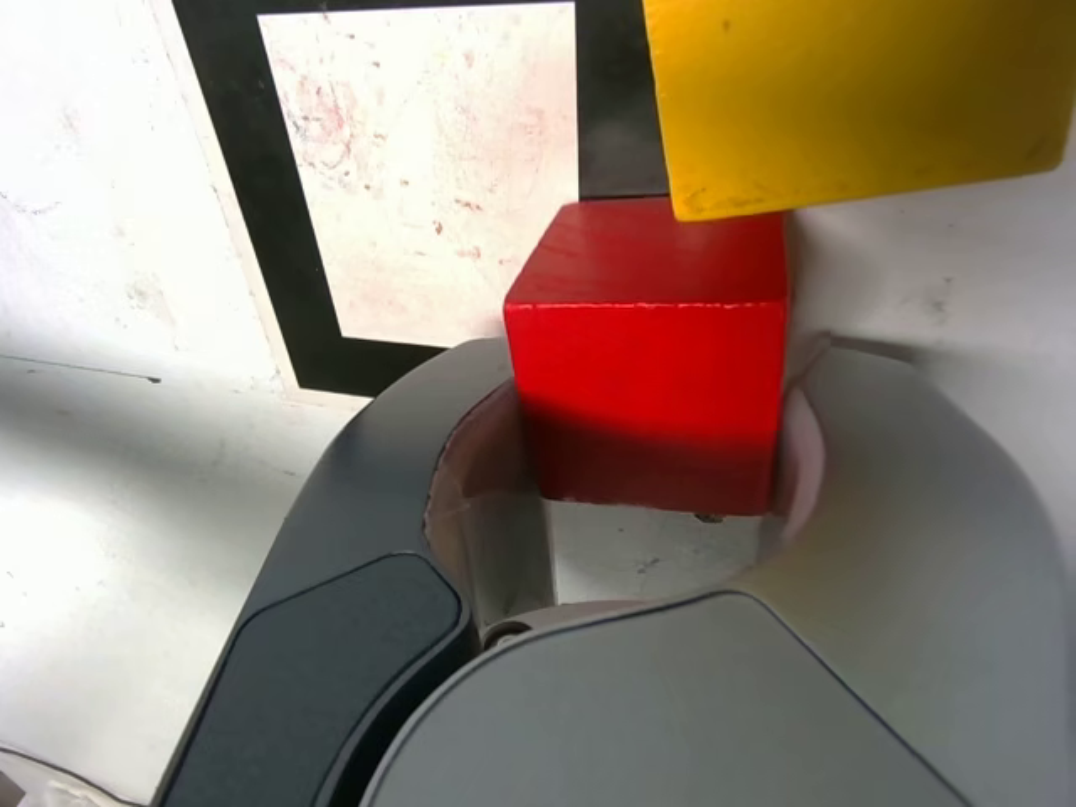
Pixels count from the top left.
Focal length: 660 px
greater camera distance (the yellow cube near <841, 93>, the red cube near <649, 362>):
The red cube
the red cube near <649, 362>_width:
1.5 inches
